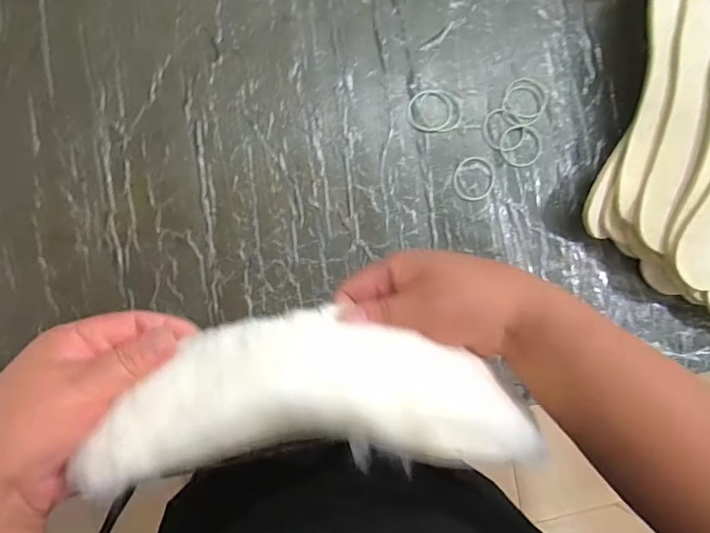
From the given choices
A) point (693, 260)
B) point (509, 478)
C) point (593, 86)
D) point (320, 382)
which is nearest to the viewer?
point (320, 382)

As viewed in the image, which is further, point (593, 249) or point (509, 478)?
point (509, 478)

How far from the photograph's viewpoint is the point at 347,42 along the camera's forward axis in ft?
1.517

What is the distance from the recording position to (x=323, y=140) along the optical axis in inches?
17.95

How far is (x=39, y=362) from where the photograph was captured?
10.25 inches

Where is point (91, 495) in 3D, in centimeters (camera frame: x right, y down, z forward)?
(-12.5, 10.9, 23.8)

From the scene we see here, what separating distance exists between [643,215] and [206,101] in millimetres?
408

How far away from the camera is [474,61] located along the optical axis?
0.471m

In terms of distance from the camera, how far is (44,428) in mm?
245

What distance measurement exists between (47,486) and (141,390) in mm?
64

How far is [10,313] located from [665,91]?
1.962ft

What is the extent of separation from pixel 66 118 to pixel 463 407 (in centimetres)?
41.2

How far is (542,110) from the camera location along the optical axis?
1.548ft

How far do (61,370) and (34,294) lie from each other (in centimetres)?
20.9

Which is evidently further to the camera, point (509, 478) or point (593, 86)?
point (509, 478)

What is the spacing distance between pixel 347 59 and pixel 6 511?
41.3 centimetres

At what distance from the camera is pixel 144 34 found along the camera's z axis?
0.446 m

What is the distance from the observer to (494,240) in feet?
1.508

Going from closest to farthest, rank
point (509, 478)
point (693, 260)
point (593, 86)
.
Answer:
point (693, 260) < point (593, 86) < point (509, 478)

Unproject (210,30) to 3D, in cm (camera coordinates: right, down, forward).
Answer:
(-13.1, -21.5, 45.3)

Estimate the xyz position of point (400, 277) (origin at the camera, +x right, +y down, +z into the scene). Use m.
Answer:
(0.027, 0.006, 0.284)

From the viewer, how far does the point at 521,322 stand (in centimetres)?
27.5

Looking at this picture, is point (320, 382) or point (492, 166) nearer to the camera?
point (320, 382)
